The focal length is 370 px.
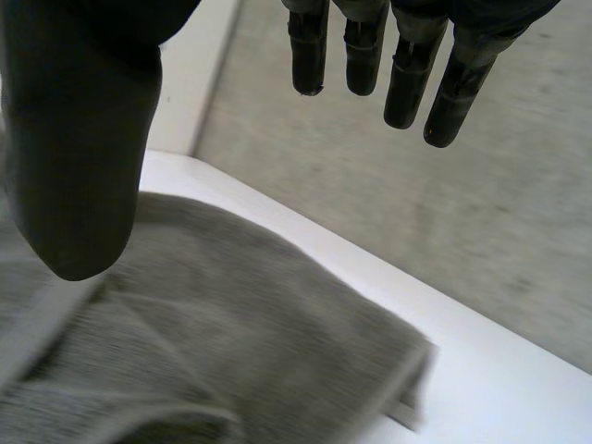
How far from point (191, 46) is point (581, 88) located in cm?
74.4

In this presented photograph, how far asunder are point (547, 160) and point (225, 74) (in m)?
0.708

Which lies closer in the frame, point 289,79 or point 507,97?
point 507,97

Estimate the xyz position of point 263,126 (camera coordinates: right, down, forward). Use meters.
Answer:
(-0.068, -0.212, 0.835)

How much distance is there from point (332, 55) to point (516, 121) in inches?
14.38

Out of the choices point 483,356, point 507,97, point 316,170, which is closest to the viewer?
point 483,356

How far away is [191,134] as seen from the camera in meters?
0.921

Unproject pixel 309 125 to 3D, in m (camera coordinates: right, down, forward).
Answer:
(0.035, -0.197, 0.767)

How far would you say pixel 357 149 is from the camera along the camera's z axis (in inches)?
27.88

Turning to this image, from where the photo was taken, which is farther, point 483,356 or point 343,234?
point 343,234

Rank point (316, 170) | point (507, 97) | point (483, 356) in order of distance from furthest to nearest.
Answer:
1. point (316, 170)
2. point (507, 97)
3. point (483, 356)

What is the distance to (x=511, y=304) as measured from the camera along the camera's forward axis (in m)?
0.567

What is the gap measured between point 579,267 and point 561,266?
0.022m

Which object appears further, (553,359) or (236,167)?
(236,167)

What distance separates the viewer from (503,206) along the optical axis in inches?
22.52

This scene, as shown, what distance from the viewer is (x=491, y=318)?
0.581 meters

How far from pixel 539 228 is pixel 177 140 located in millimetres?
774

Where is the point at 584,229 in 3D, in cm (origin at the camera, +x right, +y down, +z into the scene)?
(41.7, 1.6, 51.6)

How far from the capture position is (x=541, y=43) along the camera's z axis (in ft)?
1.776

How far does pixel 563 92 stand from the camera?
1.732 feet

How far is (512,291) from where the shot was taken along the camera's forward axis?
566mm

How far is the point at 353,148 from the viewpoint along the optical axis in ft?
2.336

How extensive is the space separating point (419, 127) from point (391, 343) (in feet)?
1.526
